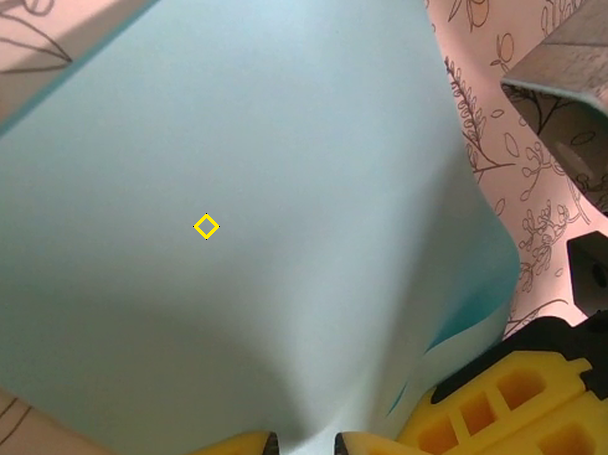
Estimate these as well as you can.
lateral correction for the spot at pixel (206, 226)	Left
